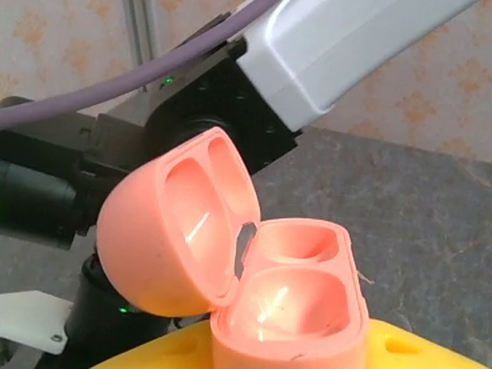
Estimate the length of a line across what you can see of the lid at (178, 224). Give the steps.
Actual span ≈ 2.0 cm
Edge pixels: (145, 164), (223, 305)
Span in the image = √((223 - 145)² + (305 - 164)²) = 161 px
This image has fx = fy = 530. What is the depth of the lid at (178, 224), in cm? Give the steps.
Depth = focal length · actual span / span in the image = 530 · 2.0 / 161 = 6.6 cm
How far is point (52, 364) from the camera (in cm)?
27.5
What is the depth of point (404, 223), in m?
0.605
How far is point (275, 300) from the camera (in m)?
0.076
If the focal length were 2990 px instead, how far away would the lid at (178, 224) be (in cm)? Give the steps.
Depth = focal length · actual span / span in the image = 2990 · 2.0 / 161 = 37.1 cm
